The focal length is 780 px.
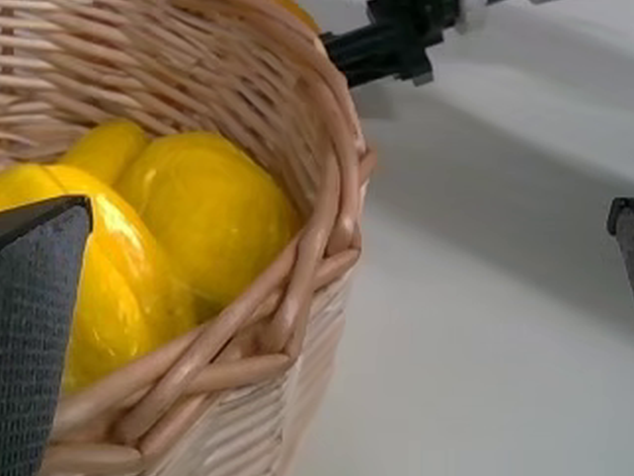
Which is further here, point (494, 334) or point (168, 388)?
point (494, 334)

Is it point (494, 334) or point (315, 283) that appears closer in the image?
point (315, 283)

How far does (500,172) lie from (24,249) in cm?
27.8

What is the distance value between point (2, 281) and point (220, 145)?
0.16 m

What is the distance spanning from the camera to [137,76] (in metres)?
0.26

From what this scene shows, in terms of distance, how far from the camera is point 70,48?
0.26 m

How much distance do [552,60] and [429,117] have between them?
0.10 meters

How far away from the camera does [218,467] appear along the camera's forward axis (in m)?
0.15

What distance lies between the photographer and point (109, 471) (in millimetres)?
123

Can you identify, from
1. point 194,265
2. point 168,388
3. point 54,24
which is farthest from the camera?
point 54,24

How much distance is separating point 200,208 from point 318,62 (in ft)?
0.17

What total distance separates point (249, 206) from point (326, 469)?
0.08 meters

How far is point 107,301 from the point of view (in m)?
0.17

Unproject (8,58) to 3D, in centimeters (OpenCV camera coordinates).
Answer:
(-10.6, -6.2, 25.9)

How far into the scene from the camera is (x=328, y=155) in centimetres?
18.6

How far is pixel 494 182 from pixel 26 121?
0.19 m

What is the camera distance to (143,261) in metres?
0.19

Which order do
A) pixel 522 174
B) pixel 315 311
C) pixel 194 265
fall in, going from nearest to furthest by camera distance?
1. pixel 315 311
2. pixel 194 265
3. pixel 522 174

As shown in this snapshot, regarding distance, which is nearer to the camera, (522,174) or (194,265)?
(194,265)

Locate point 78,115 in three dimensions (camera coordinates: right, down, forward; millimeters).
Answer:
(-86, -44, 276)

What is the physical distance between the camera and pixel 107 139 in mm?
256

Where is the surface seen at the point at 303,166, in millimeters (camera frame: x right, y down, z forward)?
(-4, -20, 217)

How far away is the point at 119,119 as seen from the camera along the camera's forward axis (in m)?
0.27
